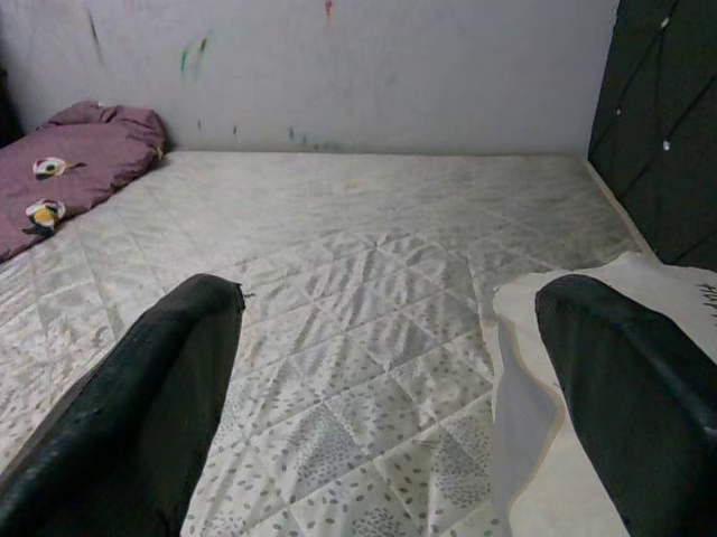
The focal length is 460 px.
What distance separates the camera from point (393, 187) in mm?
1100

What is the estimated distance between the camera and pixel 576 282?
0.095 metres

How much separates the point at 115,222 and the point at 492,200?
2.785 feet

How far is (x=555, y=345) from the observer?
0.317 feet

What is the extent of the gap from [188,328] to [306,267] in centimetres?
74.9

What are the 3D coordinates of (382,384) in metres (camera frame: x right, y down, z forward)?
(0.028, 0.152, 0.580)

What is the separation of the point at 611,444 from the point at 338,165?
4.013 feet

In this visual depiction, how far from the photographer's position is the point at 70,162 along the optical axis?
1.274 meters

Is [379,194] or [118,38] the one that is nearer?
[379,194]

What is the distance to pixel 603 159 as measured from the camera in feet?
3.487

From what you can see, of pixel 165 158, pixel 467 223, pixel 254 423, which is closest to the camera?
pixel 254 423

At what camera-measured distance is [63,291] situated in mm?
804

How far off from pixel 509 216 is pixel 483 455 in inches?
22.33

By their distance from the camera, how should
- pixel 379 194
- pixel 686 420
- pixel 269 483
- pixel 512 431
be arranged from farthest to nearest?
1. pixel 379 194
2. pixel 269 483
3. pixel 512 431
4. pixel 686 420

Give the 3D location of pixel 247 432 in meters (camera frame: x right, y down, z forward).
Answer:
(-0.131, 0.194, 0.526)

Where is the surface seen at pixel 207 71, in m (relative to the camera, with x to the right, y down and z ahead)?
(-0.446, -0.566, 1.327)

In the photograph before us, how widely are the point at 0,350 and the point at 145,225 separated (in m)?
0.398

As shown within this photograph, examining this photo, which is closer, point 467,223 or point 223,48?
point 467,223

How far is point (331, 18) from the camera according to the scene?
46.65 inches

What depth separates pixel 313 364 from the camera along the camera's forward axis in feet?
2.013

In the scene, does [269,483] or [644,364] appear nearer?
[644,364]

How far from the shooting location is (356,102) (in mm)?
1279

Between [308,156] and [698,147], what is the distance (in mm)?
938
